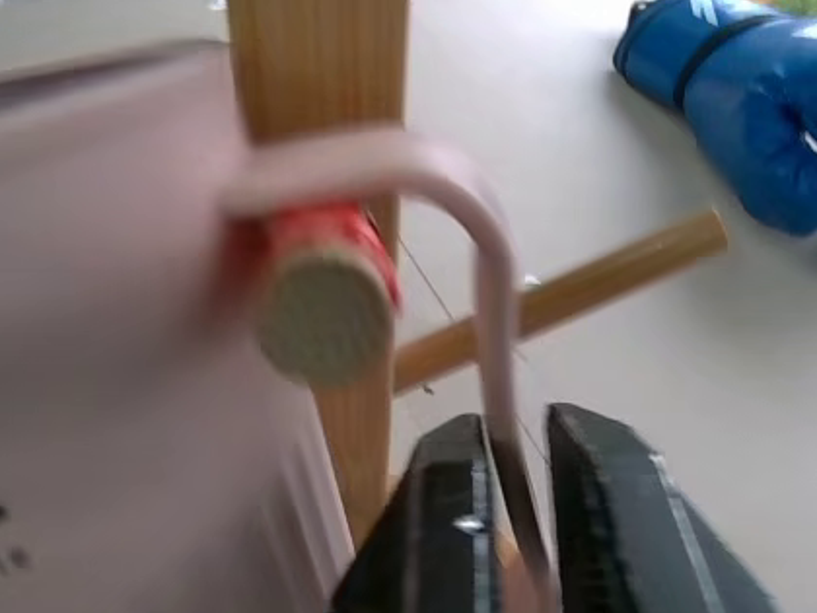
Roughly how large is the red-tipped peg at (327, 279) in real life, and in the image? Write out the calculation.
Actual size: about 1.8 cm
Endpoints: (327, 205), (327, 388)
Size in pixels = 388 - 205 = 183 px
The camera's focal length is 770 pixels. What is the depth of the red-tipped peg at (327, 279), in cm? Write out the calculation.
Distance = focal length * actual size / size in pixels = 770 * 1.8 / 183 = 7.6 cm
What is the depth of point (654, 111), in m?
0.485
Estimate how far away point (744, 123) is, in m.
0.397
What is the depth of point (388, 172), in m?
0.074
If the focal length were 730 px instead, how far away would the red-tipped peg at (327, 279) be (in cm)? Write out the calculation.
Distance = focal length * actual size / size in pixels = 730 * 1.8 / 183 = 7.2 cm
